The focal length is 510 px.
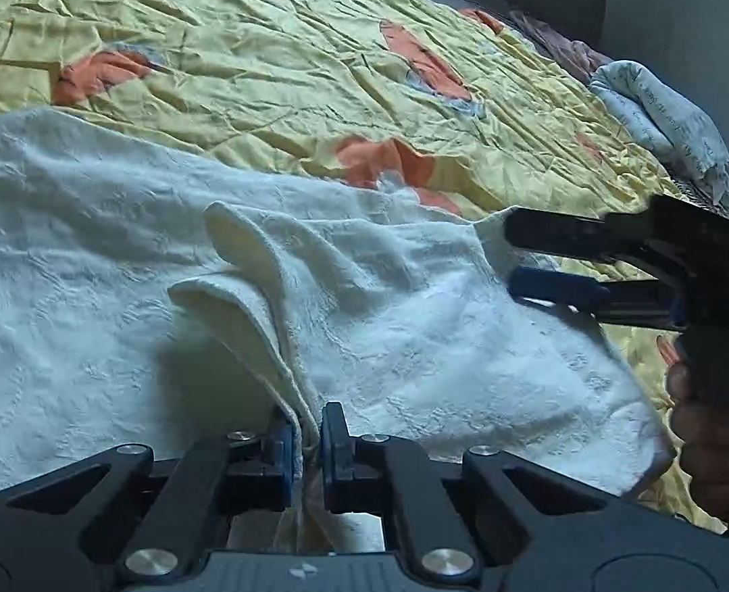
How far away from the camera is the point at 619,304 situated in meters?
0.257

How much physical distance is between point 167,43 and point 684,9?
2.299 metres

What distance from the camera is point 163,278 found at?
7.18 inches

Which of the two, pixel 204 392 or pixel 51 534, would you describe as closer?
pixel 51 534

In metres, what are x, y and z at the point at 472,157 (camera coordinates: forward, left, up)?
(0.391, -0.089, 0.111)

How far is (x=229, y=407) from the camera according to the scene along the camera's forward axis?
0.508 ft

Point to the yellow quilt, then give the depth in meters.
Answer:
[240,48], 0.349 meters

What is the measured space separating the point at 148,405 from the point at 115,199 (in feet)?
0.279

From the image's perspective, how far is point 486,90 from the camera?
1.803 feet

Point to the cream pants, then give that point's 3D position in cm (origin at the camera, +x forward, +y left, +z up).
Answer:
[51, 278], at (15.6, 11.1, 0.7)

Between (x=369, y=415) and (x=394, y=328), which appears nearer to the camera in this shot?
(x=369, y=415)

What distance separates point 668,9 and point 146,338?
245.4 centimetres

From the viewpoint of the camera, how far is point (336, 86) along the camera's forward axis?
0.373 metres

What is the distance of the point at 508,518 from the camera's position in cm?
7.6

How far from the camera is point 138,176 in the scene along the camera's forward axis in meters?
0.189

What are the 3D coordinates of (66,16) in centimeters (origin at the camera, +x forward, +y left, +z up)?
(28.9, 21.7, 21.5)

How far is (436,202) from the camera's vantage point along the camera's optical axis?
32.8cm

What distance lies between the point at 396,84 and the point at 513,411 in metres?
0.338

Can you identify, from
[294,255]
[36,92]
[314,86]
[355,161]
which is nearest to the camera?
[294,255]
